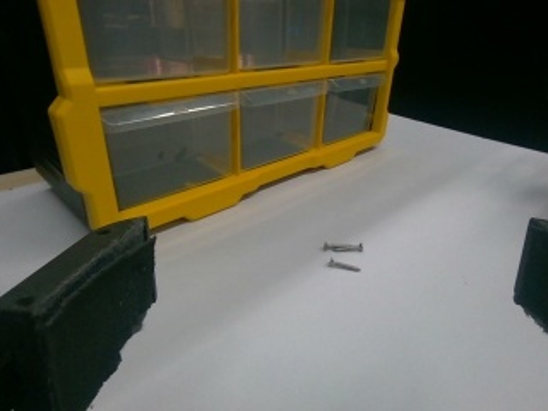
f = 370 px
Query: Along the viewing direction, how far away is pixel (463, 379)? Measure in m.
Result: 0.198
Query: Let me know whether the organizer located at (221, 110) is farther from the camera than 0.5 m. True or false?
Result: False
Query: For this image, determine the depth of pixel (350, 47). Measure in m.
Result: 0.413
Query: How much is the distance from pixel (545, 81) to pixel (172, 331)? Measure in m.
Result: 0.583
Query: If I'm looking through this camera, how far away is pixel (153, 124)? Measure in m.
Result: 0.276
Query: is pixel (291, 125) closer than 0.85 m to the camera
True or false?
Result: True
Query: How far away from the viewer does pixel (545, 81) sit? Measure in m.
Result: 0.500
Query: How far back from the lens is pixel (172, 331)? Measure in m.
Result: 0.226
